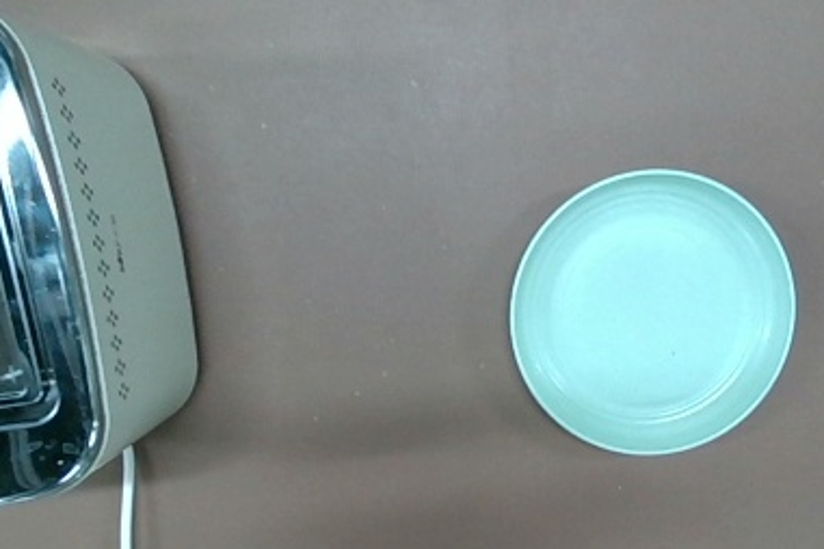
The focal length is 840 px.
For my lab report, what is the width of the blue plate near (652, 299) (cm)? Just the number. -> 20.0
